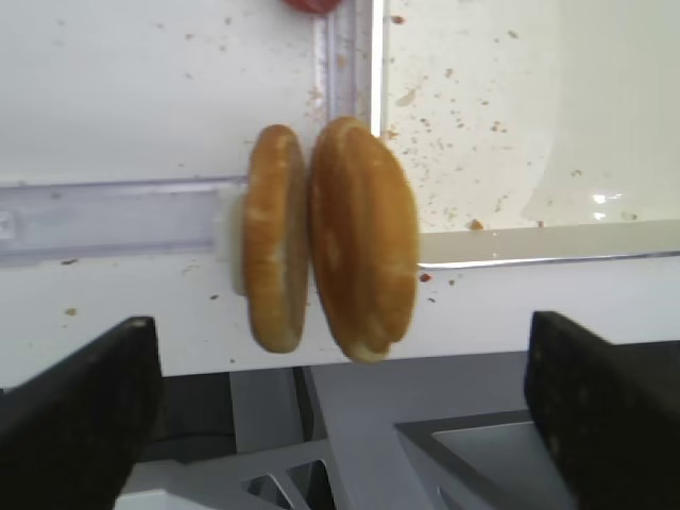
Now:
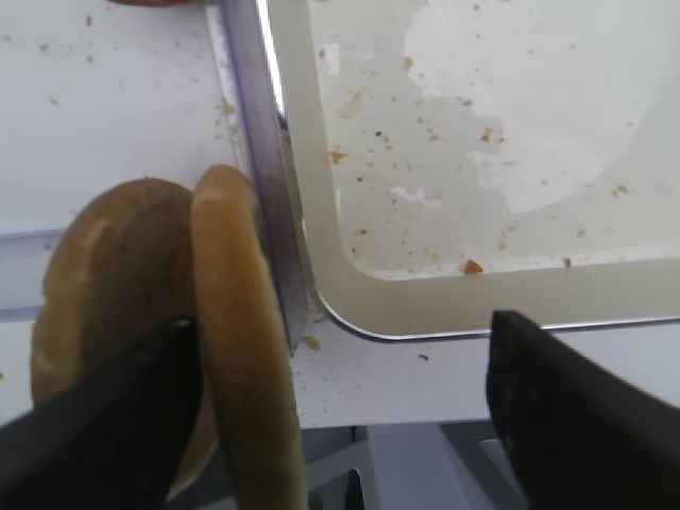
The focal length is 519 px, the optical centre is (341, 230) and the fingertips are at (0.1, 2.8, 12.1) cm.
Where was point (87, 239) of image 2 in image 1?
[279, 144]
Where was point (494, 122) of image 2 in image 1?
[501, 118]
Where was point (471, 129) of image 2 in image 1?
[486, 121]
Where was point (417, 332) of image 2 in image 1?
[443, 262]
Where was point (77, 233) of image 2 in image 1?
[269, 141]
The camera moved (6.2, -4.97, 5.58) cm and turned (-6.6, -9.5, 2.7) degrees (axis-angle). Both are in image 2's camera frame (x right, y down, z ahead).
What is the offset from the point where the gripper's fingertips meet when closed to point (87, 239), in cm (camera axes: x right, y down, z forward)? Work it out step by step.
Match in image 1: (279, 144)
Lens distortion: small
With the camera's turn undone = (279, 144) rotated by (6.6, 9.5, -2.7) degrees = (359, 83)
Disparity in x = 359 − 87 = 272 px
Pixels from centre = 359 − 341 = 18 px
Depth = (focal length × move right − pixels from centre × move ahead) / disparity = (519 × 6.2 − 18 × 5.58) / 272 = (3217.8 − 100.44) / 272 = 3117.36 / 272 = 11.5 cm
Right of the camera = (x − centre x) × depth / focal length = (87 − 341) × 11.5 / 519 = -5.6 cm
Down from the camera = (y − centre y) × depth / focal length = (239 − 230) × 11.5 / 519 = 0.2 cm
Offset = (right, down, depth) − fingertips = (-5.6, 0.2, 11.5) − (0.1, 2.8, 12.1) = (-5.7, -2.6, -0.6) cm
Would the fingertips close on that exact spot? no
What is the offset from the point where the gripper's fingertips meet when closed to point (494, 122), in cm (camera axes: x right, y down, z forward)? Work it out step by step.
Match in image 1: (501, 118)
Lens distortion: small
With the camera's turn undone = (501, 118) rotated by (6.6, 9.5, -2.7) degrees = (601, 33)
Disparity in x = 601 − 494 = 107 px
Pixels from centre = 601 − 341 = 260 px
Depth = (focal length × move right − pixels from centre × move ahead) / disparity = (519 × 6.2 − 260 × 5.58) / 107 = (3217.8 − 1450.8) / 107 = 1767 / 107 = 16.5 cm
Right of the camera = (x − centre x) × depth / focal length = (494 − 341) × 16.5 / 519 = 4.9 cm
Down from the camera = (y − centre y) × depth / focal length = (122 − 230) × 16.5 / 519 = -3.4 cm
Offset = (right, down, depth) − fingertips = (4.9, -3.4, 16.5) − (0.1, 2.8, 12.1) = (4.8, -6.2, 4.4) cm
Would the fingertips close on that exact spot? no
